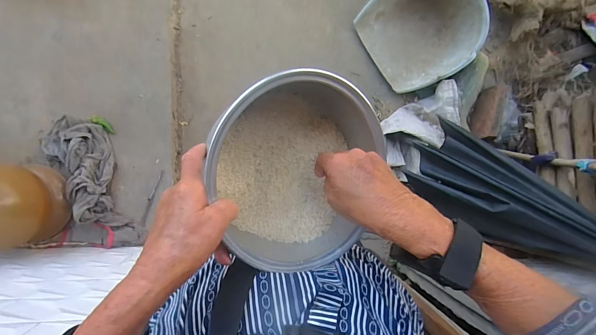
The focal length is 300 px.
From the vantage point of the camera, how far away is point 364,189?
27.8cm

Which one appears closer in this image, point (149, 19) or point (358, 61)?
point (149, 19)

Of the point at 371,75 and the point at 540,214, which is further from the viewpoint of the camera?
the point at 371,75

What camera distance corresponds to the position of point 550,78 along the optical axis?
1.183 meters

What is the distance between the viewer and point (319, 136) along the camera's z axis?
0.399 metres

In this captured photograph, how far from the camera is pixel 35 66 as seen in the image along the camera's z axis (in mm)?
944

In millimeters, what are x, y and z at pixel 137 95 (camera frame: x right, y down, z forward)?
(-524, -237, 996)

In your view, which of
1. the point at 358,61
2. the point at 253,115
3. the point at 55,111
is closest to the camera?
the point at 253,115

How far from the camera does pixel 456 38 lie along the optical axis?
120.3 centimetres

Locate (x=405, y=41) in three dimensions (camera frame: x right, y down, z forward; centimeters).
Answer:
(43.2, -50.4, 122.0)

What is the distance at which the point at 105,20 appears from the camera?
38.12 inches

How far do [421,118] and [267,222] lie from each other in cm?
101.9

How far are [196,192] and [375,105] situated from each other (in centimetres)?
106.5

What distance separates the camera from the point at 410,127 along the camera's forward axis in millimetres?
1144

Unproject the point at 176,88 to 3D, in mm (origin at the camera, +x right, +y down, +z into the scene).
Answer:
(-436, -284, 1096)

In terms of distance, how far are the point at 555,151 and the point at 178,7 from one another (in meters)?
1.363

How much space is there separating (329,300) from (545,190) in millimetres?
836

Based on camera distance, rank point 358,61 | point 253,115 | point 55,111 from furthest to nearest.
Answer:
1. point 358,61
2. point 55,111
3. point 253,115

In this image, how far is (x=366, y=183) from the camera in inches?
10.99

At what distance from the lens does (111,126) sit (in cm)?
98.3

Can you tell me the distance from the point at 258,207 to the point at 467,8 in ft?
3.847

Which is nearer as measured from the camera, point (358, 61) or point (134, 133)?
point (134, 133)

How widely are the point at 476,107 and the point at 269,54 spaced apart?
87.6 centimetres
